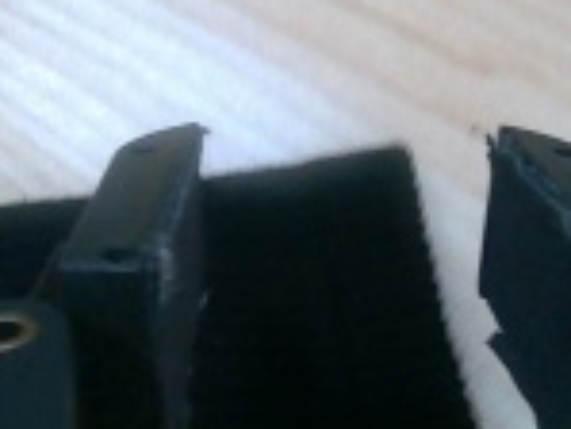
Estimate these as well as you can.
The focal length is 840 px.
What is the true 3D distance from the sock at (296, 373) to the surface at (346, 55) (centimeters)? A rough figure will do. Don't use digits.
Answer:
Eight centimetres
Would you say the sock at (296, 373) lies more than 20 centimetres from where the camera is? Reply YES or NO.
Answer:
NO
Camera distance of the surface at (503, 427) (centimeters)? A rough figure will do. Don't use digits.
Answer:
Fourteen centimetres
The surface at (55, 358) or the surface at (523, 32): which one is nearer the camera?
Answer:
The surface at (55, 358)
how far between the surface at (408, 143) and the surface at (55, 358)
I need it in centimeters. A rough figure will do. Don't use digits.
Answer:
Eleven centimetres
